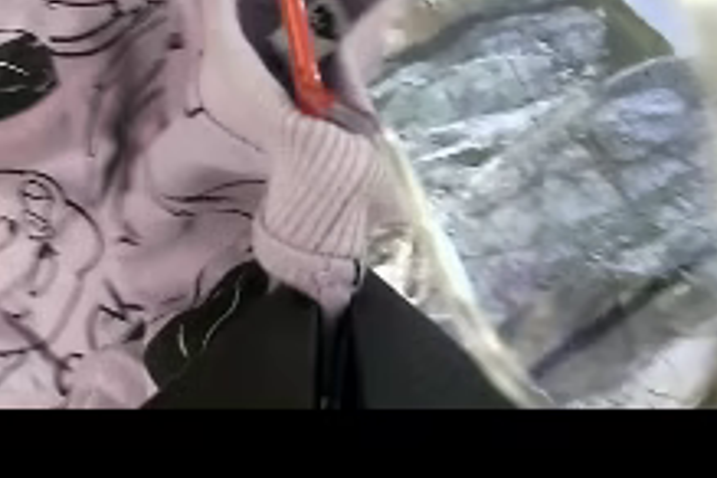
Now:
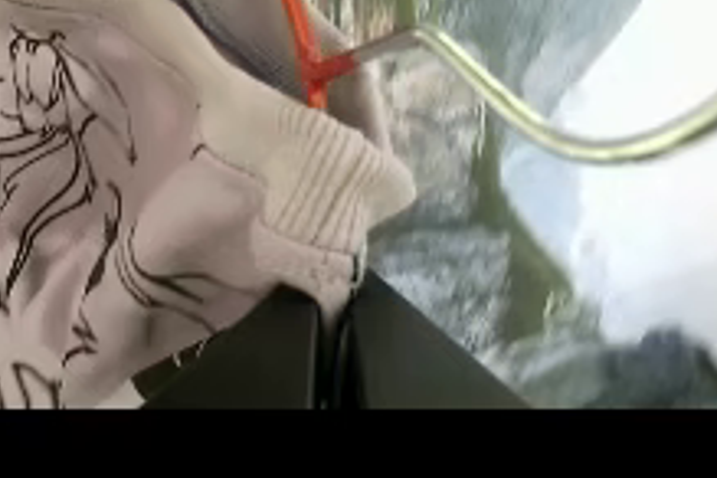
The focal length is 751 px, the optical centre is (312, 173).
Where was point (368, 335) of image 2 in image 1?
on the gripper
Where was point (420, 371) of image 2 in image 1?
on the gripper
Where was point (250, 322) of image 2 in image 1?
on the gripper
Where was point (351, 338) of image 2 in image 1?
on the gripper
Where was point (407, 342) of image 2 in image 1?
on the gripper
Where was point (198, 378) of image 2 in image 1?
on the gripper
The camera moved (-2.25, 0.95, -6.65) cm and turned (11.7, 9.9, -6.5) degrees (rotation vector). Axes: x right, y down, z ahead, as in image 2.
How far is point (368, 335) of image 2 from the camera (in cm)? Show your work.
Same point in image 1: it moves with the camera, so can't triangulate
Estimated depth ≈ 12.3 cm
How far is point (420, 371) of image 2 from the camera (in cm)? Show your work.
Same point in image 1: it moves with the camera, so can't triangulate
Estimated depth ≈ 11.0 cm
